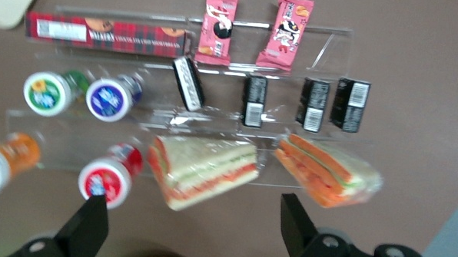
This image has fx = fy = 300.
Question: how far left right up down to get on the pink snack packet at x=221, y=4
Measure in m. Count right and down as positive.
Answer: (+0.018, -0.154)

Question: How far is the sandwich at x=194, y=168 laterally from where the fingertips are in m? Count right as positive.
Answer: -0.015

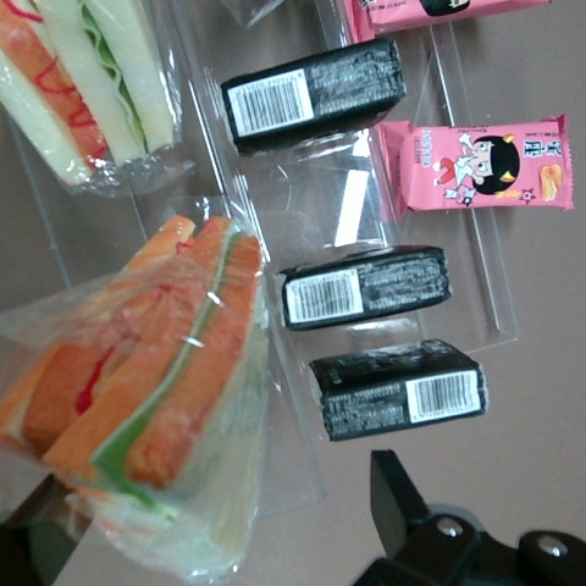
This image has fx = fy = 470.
Question: how far left right up down to get on the pink snack packet at x=444, y=167
Measure in m. Use signs: + is right and down.
Answer: (+0.112, -0.110)

